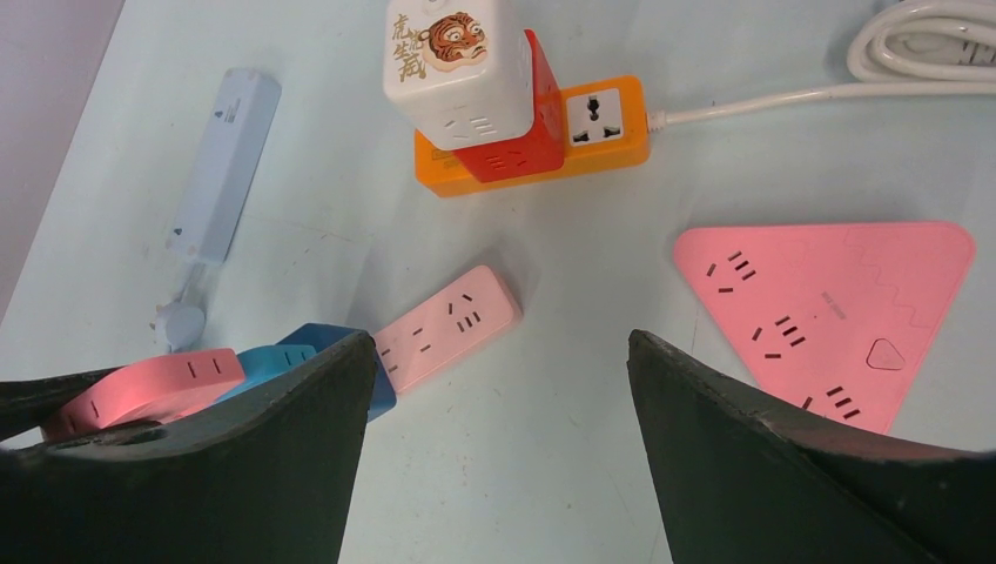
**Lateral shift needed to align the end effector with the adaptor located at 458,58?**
1.8 centimeters left.

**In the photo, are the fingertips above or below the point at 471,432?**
Above.

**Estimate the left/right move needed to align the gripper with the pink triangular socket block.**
16.7 centimeters right.

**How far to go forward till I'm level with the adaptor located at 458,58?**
12.8 centimeters.

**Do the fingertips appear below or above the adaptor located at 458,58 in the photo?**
Below.

